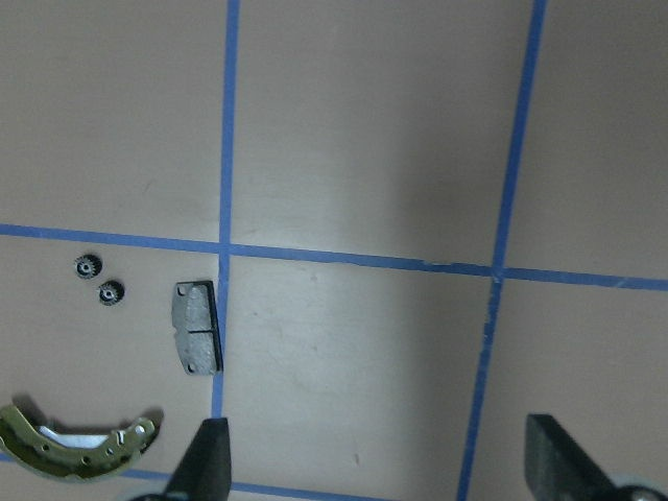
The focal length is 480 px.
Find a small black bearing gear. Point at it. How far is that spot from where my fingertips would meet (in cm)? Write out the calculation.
Where the fingertips would meet: pixel (374, 426), depth ~ 16.0 cm
Small black bearing gear: pixel (87, 265), depth ~ 43.5 cm
Forward = object depth - fingertip depth = 43.5 - 16.0 = 27.5 cm
Right of the fingertips ~ -23.7 cm
Down from the fingertips ~ -4.6 cm
Distance = sqrt(forward**2 + right**2 + down**2) = sqrt(27.5**2 + (-23.7)**2 + (-4.6)**2) = 36.6 cm
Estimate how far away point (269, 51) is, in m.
0.394
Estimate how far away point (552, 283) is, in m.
0.414
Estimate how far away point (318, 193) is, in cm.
41.4
